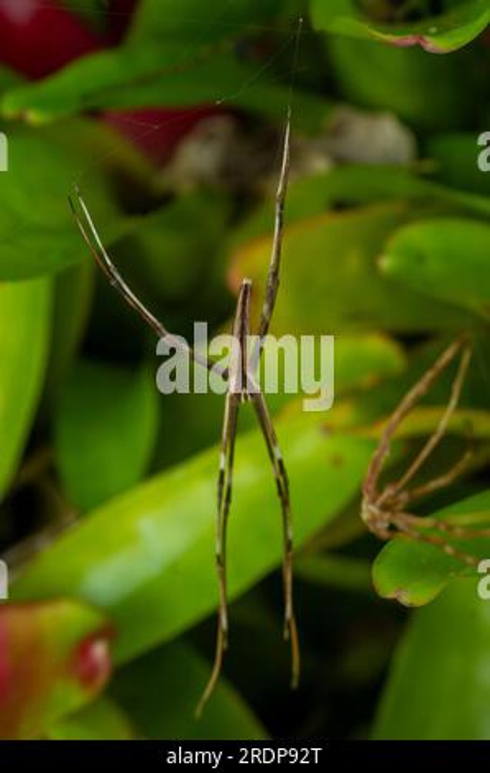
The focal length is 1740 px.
1. how big is the spider at pixel (x=232, y=405) lengthwise
A: 4.6 cm
B: 10.0 cm
C: 2.1 cm
B: 10.0 cm
